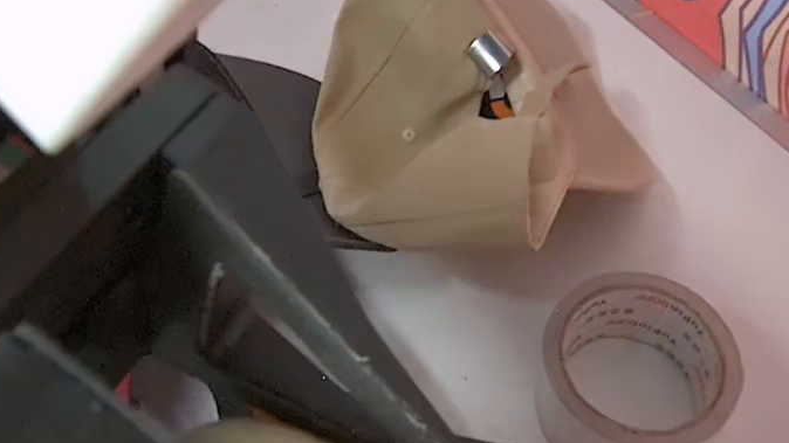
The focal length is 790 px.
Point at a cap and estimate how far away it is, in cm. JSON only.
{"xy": [452, 149], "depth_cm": 42.0}
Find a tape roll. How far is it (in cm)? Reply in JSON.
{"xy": [639, 310], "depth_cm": 43.7}
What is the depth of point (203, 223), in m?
0.149
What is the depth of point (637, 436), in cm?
37.9
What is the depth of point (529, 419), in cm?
43.6
